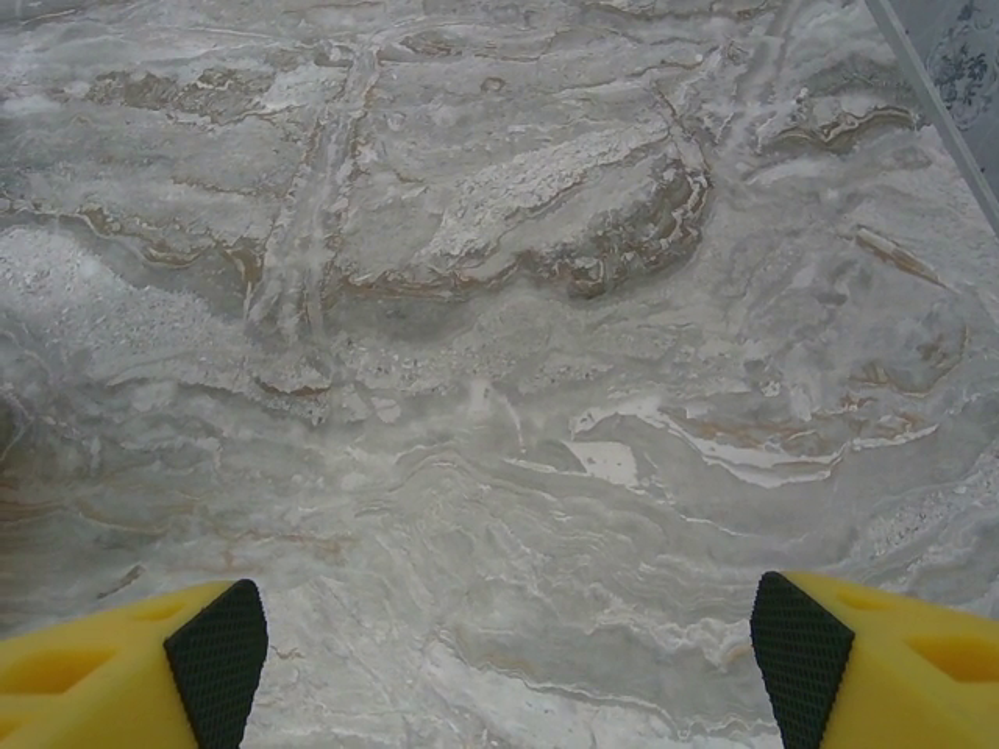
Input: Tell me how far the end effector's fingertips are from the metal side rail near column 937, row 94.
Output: The metal side rail near column 937, row 94 is 40.5 cm away.
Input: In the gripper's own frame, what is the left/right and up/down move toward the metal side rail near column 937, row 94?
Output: It's 25.0 cm right and 7.0 cm up in the gripper's frame.
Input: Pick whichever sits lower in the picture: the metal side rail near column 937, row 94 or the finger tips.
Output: In the picture, the finger tips appear lower than the metal side rail near column 937, row 94.
